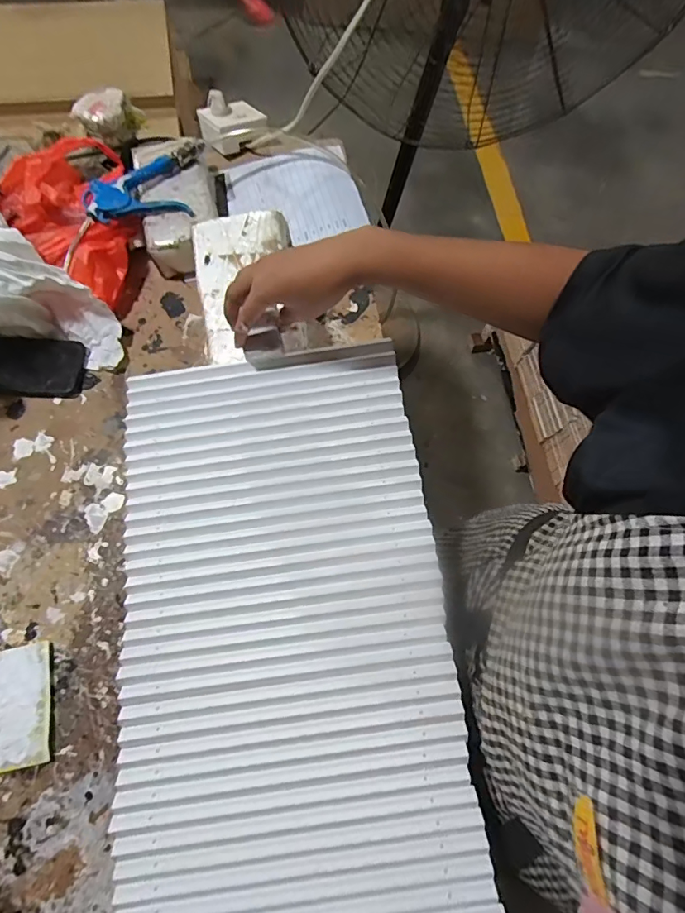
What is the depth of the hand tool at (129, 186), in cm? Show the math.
Opposite edges: (87, 216), (203, 144)
Physical size parallel to the image plane ≈ 19.6 cm
Apparent size = √((203 − 87)² + (216 − 144)²) = 137 px
Focal length ≈ 460 px
Distance from the camera = focal length × physical size ÷ apparent size = 460 × 19.6 ÷ 137 = 65.8 cm
